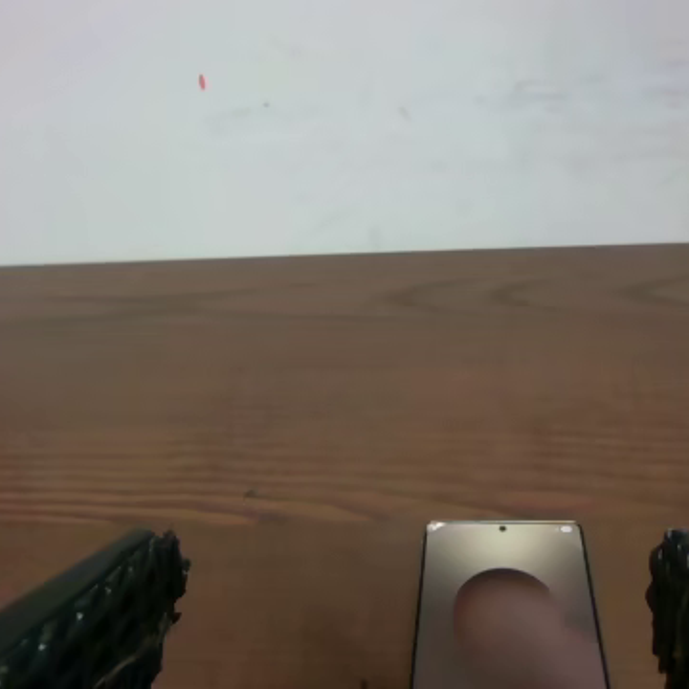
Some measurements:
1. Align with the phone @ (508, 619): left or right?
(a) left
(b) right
(b)
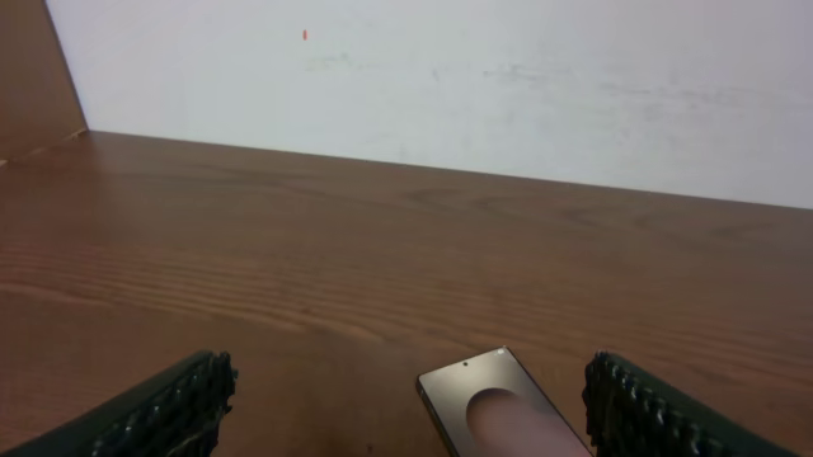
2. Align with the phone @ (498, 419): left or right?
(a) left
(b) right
(b)
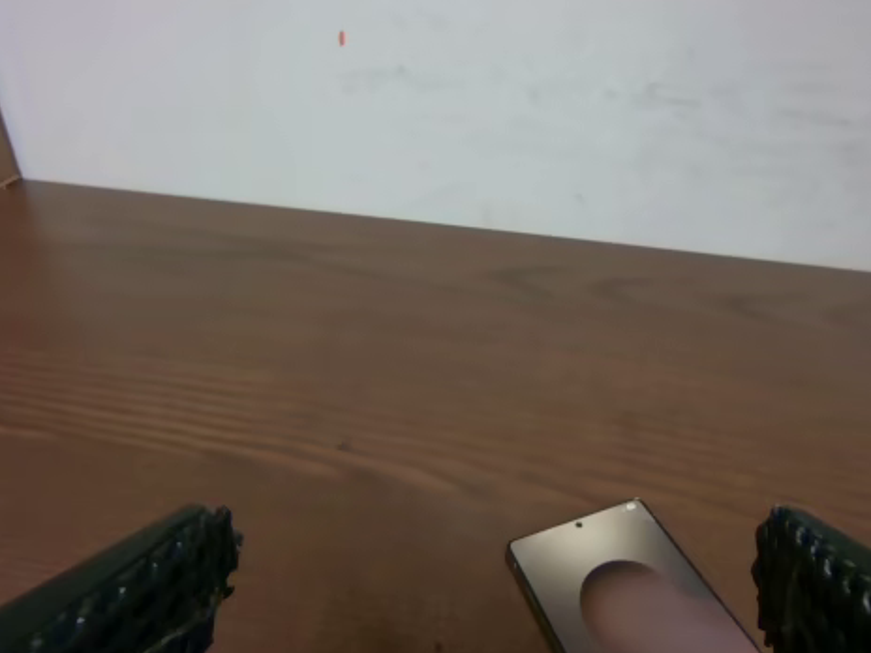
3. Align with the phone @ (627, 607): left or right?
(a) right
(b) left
(a)
